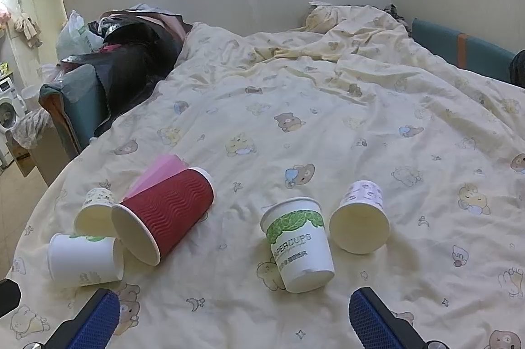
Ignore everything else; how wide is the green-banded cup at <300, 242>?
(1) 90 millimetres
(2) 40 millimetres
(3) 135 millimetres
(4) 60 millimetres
(4) 60 millimetres
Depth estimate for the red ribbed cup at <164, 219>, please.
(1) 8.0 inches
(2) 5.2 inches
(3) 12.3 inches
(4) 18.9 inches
(3) 12.3 inches
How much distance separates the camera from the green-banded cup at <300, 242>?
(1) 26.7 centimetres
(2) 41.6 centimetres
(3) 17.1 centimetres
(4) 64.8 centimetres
(1) 26.7 centimetres
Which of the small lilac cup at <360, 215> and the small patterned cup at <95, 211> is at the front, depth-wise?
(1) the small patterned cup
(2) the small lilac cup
(2) the small lilac cup
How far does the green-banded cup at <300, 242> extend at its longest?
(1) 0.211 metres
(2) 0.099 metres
(2) 0.099 metres
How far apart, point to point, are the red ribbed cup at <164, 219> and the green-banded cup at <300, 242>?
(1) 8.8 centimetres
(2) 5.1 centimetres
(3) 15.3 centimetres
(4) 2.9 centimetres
(3) 15.3 centimetres
